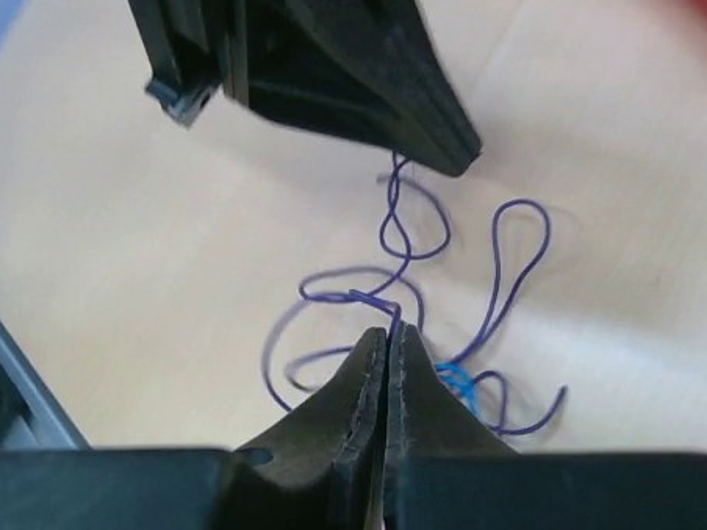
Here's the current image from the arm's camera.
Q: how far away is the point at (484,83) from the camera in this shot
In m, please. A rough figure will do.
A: 0.26 m
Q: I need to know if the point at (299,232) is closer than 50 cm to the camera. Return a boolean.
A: true
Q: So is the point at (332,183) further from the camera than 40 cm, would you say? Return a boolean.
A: false
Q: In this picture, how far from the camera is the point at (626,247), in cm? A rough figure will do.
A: 21 cm
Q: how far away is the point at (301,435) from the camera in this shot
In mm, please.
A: 85 mm
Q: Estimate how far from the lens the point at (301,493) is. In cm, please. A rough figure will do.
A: 4 cm
